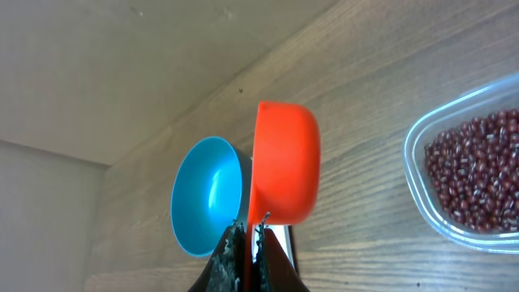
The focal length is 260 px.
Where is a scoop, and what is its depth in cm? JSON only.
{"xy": [287, 147], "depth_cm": 10.6}
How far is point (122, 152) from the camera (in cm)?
87.4
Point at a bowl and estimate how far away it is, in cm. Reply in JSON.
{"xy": [492, 97], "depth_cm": 20.8}
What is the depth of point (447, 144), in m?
0.236
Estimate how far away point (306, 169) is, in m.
0.105
